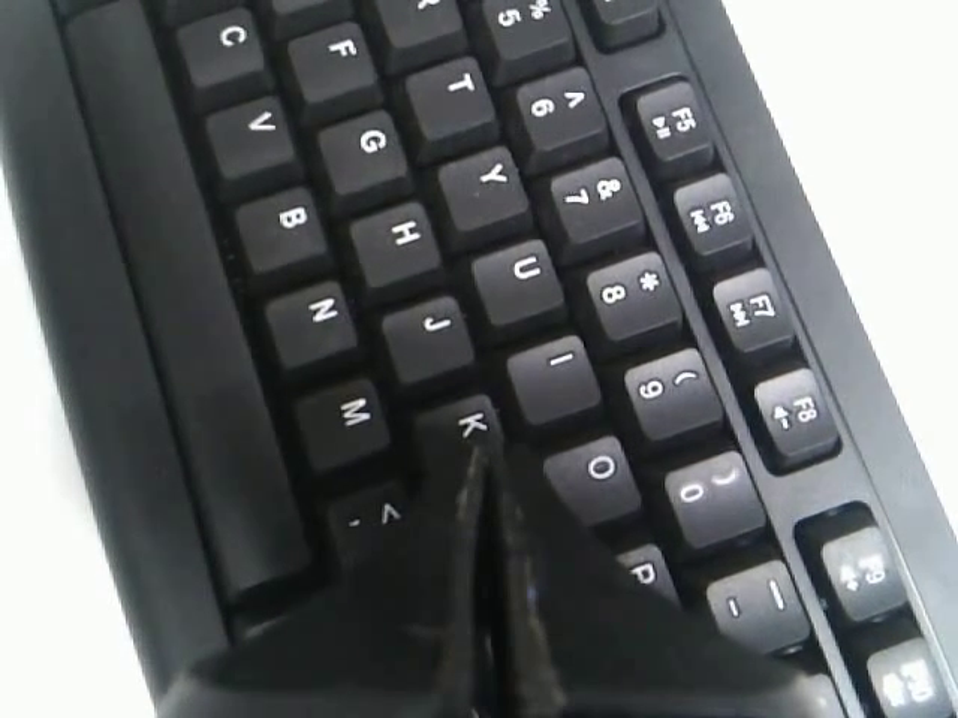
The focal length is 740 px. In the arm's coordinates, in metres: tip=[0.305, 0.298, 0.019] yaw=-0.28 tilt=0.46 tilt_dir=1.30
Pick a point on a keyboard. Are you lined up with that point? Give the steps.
Keyboard: at (376, 150)
Going straight down, the gripper lands at: (486, 527)
Gap right in the image ≈ -0.022 m
Gap up in the image ≈ 0.069 m
Image right, in the arm's axes = (cos(yaw), sin(yaw)) = (cos(-0.28), sin(-0.28)) = (0.961, -0.276)
Image up, in the arm's axes = (-sin(yaw), cos(yaw)) = (0.276, 0.961)
Move = gap right × image right + gap up × image up = -0.022 × (0.961, -0.276) + 0.069 × (0.276, 0.961) = (-0.002, 0.072) m
Target = tip + move = (0.305, 0.298) + (-0.002, 0.072) = (0.303, 0.370) m
Length of the move = √((-0.002)² + 0.072²) = 0.072 m
Lined up (within 0.02 m)? 0.072 ≥ 0.02, so no
